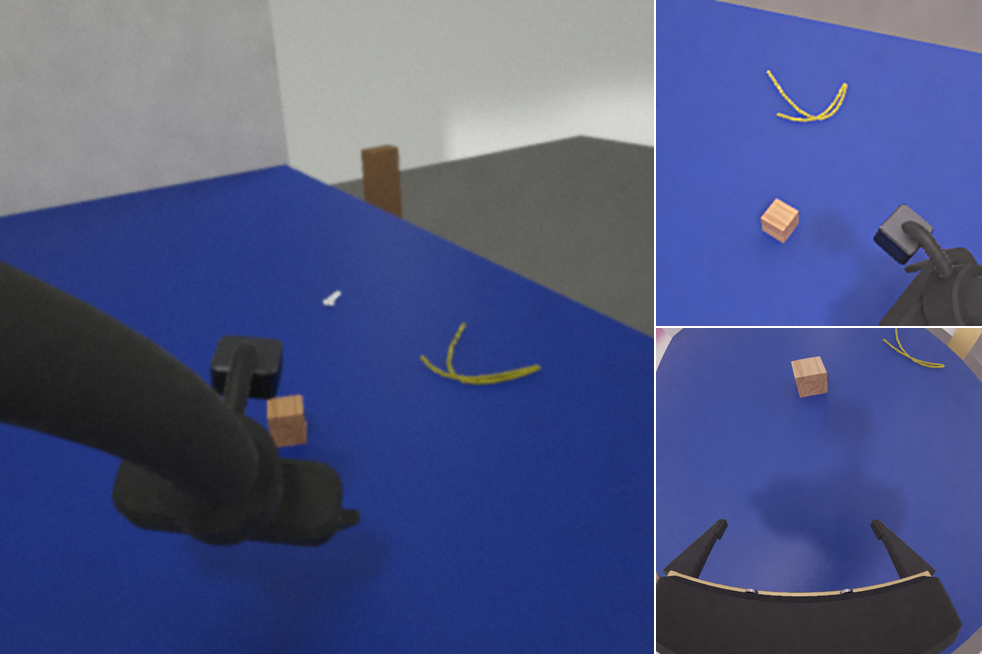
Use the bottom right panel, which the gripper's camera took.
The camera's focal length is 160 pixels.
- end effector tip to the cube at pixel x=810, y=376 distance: 6 inches.
